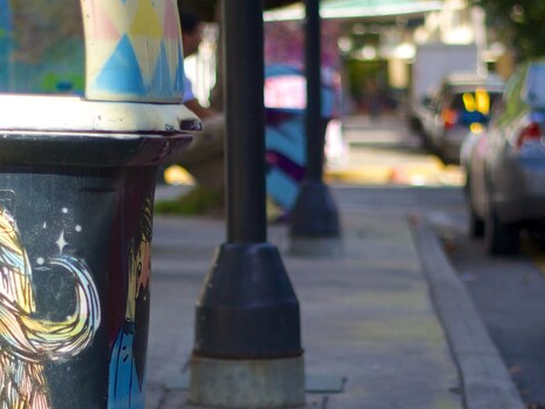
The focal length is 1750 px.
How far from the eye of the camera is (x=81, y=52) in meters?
10.6

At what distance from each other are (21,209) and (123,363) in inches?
18.1

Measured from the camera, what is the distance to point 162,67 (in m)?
4.16

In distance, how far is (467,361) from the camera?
8.00 metres

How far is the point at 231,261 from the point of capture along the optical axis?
22.0 ft

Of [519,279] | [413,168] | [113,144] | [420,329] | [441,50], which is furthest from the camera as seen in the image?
[441,50]

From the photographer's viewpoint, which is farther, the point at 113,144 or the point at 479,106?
the point at 479,106

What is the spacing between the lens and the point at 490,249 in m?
14.5

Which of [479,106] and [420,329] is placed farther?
[479,106]

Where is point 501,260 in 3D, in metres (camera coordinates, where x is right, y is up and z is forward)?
(1.87, -0.46, 14.27)

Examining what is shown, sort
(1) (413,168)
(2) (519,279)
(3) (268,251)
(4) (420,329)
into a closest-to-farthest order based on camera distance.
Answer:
(3) (268,251), (4) (420,329), (2) (519,279), (1) (413,168)

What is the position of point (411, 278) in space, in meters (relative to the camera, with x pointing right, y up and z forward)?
(0.93, -0.49, 11.62)

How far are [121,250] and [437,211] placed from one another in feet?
53.0

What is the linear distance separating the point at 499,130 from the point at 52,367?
10360 mm

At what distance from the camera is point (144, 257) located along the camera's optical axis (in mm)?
4243

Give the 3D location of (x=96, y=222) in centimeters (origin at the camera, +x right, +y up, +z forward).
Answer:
(-40, -4, 402)

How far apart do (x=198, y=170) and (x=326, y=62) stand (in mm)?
13809

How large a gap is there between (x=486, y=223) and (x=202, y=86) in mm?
12787

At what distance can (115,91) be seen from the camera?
13.1 feet

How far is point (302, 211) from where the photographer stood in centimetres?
1402

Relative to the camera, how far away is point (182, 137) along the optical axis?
13.7 feet

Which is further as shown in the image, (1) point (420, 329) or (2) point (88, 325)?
(1) point (420, 329)

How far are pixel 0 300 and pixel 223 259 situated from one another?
2803mm
